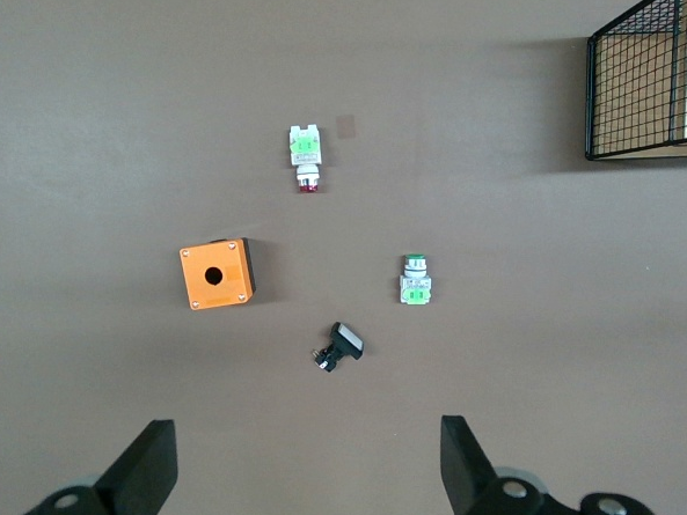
What depth does the camera see the spot at (436,438) at? 64.1 centimetres
How far apart are the spot at (447,380) and the spot at (38,331) in real space, point to point? 57.2 centimetres
For this image, determine the depth of the spot at (133,436). 63.3 centimetres
Guess how far the spot at (38,331) is from the lens. 61.1 centimetres
